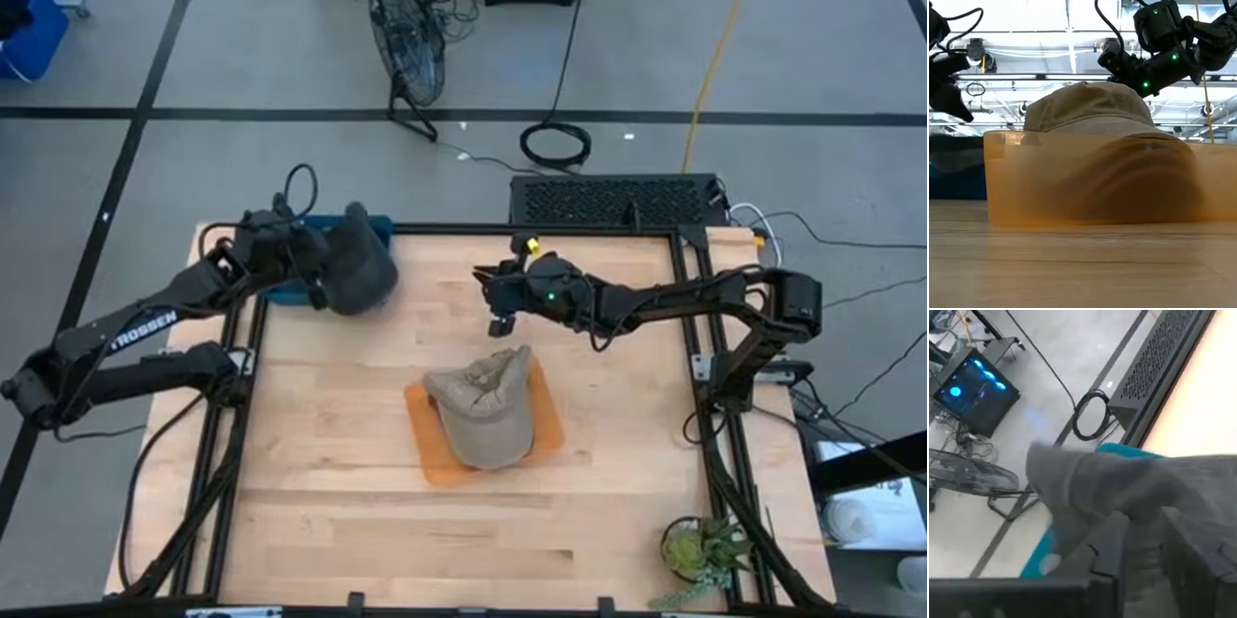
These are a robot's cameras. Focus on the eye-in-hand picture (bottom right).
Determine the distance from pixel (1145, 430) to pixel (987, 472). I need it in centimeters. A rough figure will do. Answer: 131cm.
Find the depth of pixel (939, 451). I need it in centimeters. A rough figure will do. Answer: 154cm.
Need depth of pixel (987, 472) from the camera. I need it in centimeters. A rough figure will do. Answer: 152cm.
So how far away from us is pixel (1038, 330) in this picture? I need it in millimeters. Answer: 2853mm.
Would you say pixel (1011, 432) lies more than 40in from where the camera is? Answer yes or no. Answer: Yes.
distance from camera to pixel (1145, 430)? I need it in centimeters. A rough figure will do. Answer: 34cm.
